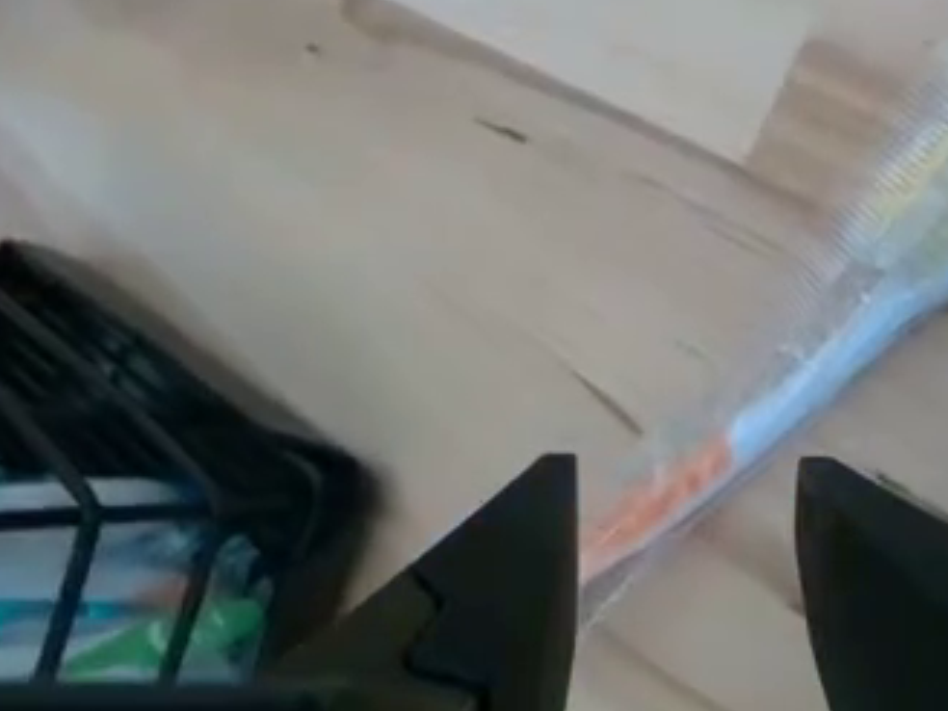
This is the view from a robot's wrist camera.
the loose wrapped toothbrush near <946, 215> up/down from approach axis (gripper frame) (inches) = up: 1.0
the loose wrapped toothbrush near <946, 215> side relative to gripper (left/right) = right
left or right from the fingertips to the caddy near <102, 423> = left
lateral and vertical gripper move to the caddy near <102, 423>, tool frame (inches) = left: 4.3, down: 1.0
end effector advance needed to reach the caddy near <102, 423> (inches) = 2.7
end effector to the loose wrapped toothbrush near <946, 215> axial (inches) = 1.2
